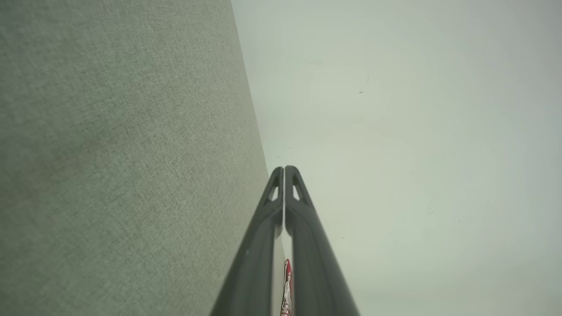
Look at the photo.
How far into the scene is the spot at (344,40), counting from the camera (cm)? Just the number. 42.7
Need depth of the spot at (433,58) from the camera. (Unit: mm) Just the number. 420
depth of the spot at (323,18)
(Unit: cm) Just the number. 41.9
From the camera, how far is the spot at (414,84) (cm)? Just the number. 44.8
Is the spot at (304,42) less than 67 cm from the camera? yes
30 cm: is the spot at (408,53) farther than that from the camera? yes
